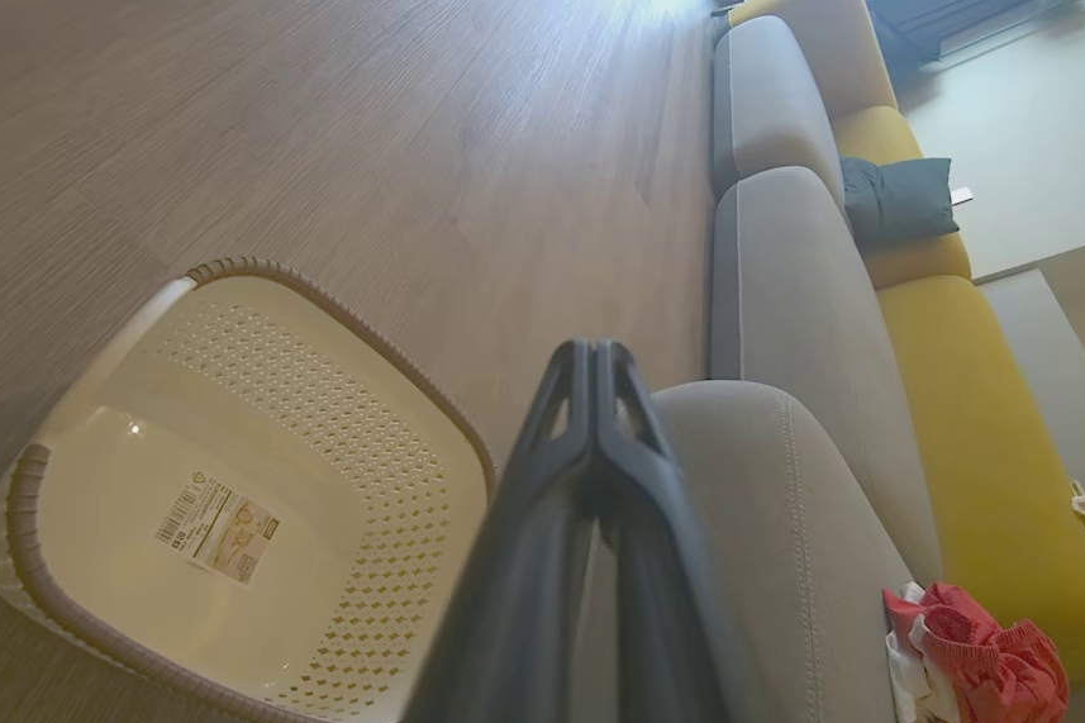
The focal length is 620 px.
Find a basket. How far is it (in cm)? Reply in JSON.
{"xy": [233, 515], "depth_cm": 46.0}
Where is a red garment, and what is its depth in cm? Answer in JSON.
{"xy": [998, 661], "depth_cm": 54.4}
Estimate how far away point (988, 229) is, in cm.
227.4
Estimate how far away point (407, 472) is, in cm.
53.0
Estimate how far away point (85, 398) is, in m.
0.286
